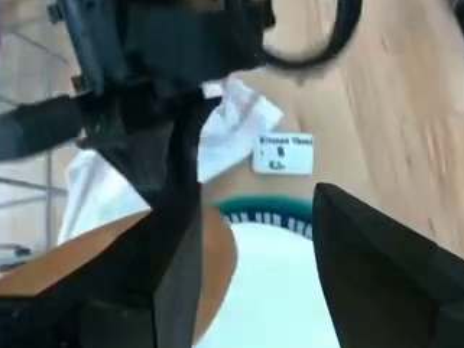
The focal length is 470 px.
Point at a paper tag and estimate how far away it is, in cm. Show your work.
Location: (285, 149)
Endpoints: (253, 153), (314, 153)
Size in pixels = 314 − 253 = 61 px
Actual size ≈ 5.1 cm
Depth = focal length × actual size / size in pixels = 470 × 5.1 / 61 = 39.3 cm
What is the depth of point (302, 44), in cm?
41.7
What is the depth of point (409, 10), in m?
0.385
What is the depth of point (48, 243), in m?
0.477
